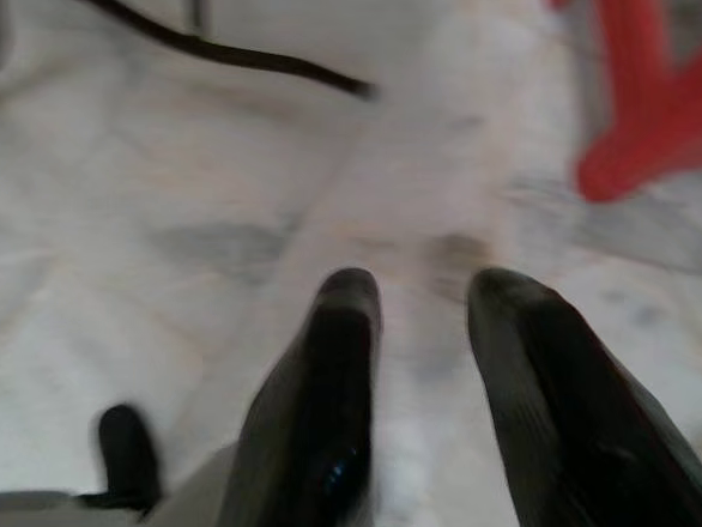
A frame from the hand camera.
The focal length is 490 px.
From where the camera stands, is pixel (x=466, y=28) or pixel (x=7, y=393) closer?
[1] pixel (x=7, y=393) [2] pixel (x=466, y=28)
[1]
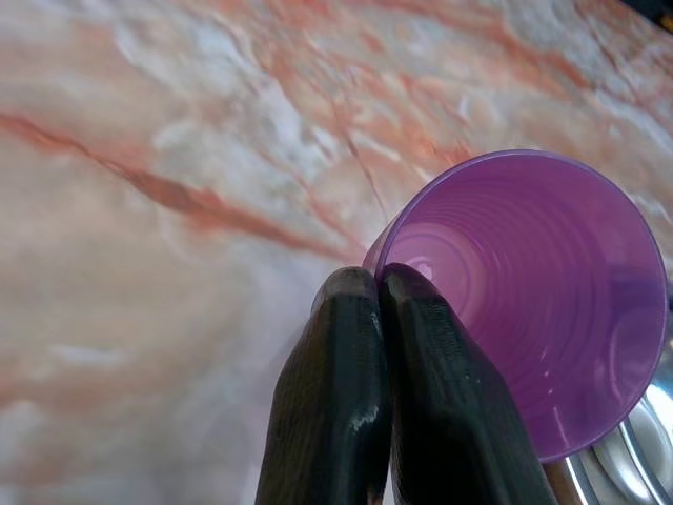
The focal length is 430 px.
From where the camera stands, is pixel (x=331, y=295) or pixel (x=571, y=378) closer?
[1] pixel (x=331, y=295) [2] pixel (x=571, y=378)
[1]
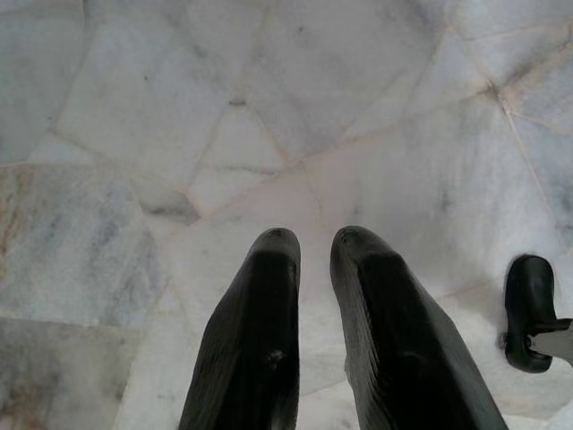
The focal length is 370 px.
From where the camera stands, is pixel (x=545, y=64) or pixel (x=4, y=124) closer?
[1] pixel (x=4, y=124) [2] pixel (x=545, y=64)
[2]
